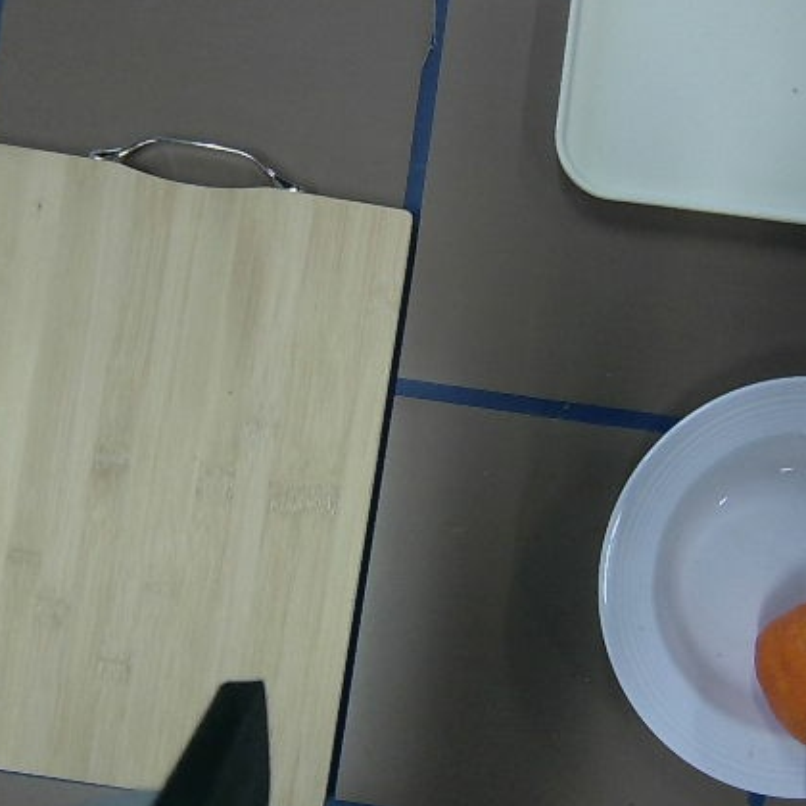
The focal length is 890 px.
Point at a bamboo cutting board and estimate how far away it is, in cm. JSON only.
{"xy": [162, 369], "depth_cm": 48.0}
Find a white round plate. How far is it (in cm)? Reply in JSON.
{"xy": [793, 492], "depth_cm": 49.0}
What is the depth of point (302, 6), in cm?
48.9
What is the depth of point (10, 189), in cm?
47.8
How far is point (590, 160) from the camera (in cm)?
49.0
